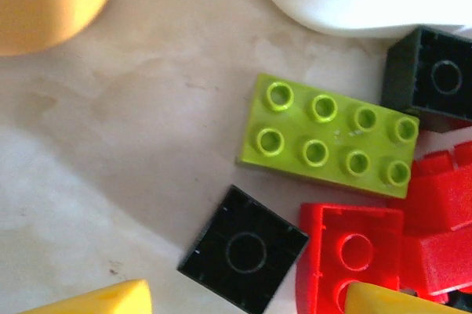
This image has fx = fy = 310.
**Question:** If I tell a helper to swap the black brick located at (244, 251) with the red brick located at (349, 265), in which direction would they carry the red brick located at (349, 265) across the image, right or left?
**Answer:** Left

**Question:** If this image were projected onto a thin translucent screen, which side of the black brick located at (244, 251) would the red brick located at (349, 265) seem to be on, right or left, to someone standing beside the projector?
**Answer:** Right

